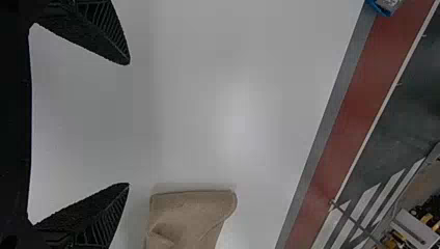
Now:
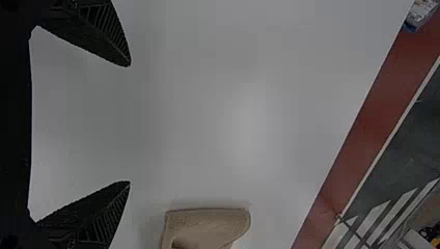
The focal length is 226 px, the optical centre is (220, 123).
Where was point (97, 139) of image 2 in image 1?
[72, 123]
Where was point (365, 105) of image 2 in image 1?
[349, 91]
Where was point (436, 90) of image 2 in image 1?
[414, 73]
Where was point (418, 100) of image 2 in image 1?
[399, 83]
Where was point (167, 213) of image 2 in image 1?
[152, 196]
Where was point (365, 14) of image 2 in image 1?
out of view
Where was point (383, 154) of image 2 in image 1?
[370, 138]
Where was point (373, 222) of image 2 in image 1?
[365, 205]
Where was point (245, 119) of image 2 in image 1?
[220, 99]
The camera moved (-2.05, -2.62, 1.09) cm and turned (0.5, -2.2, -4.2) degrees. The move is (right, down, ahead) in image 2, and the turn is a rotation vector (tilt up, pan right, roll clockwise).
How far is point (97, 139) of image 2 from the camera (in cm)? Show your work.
Match in image 1: (72, 123)
Lens distortion: small
Corrected for the turn = (72, 123) rotated by (-0.5, 2.2, 4.2) degrees = (84, 115)
Disparity in y = 115 − 139 = -24 px
Pixels from centre = 115 − 123 = -8 px
Depth = (focal length × move down − pixels from centre × move ahead) / disparity = (226 × (-2.62) − (-8) × 1.09) / (-24) = (-592.12 − (-8.72)) / (-24) = -583.4 / (-24) = 24.3 cm
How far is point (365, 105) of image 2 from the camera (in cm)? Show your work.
Match in image 1: (349, 91)
Lens distortion: small
Corrected for the turn = (349, 91) rotated by (-0.5, 2.2, 4.2) degrees = (363, 102)
Disparity in y = 102 − 105 = -3 px, too small to triangulate
Depth ≈ 201.8 cm
